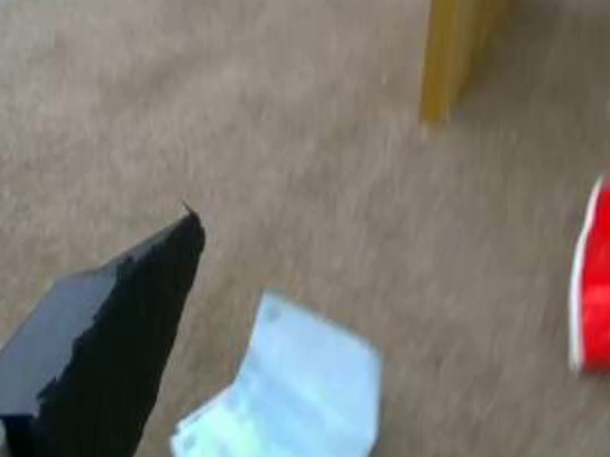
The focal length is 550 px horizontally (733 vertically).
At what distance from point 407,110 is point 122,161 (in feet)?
0.855

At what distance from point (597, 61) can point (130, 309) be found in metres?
0.656

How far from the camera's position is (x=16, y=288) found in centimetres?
39.1

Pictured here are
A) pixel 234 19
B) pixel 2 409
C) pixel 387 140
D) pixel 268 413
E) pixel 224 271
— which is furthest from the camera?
pixel 234 19

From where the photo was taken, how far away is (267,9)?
66.3cm

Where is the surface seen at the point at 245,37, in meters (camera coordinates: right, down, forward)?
(-0.064, -0.159, 0.620)

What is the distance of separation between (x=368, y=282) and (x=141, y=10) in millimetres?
408

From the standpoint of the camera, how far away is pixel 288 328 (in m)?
0.318

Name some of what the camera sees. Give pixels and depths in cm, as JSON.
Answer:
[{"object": "mask", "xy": [278, 449], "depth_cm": 29.5}]

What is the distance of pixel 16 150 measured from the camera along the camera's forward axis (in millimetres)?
485

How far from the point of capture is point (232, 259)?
1.336 ft

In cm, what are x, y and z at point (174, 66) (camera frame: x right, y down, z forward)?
(-12.9, -12.3, 57.7)

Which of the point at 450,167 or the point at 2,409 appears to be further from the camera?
the point at 450,167

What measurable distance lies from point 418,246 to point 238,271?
0.441 ft

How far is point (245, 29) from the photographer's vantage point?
0.631 metres

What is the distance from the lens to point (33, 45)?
0.597 meters

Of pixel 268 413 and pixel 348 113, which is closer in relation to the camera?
pixel 268 413

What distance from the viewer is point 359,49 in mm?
608
